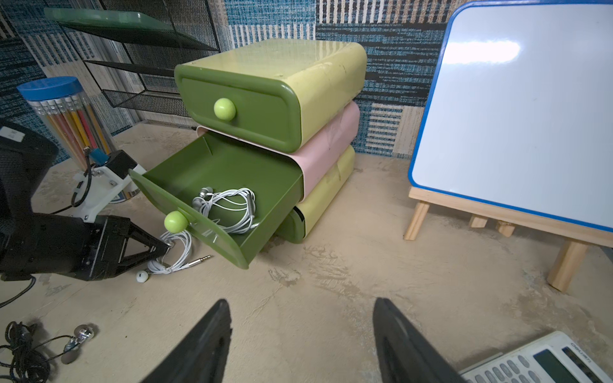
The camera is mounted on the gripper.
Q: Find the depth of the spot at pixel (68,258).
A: About 22.5 centimeters.
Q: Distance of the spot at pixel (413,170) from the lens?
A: Somewhere near 30.7 centimeters.
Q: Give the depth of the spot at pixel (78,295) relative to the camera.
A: 29.6 centimeters.
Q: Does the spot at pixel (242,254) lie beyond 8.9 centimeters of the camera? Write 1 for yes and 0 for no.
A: 1
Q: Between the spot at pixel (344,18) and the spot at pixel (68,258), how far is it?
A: It comes to 55.7 centimeters.
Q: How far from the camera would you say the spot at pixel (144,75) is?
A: About 66.6 centimeters.
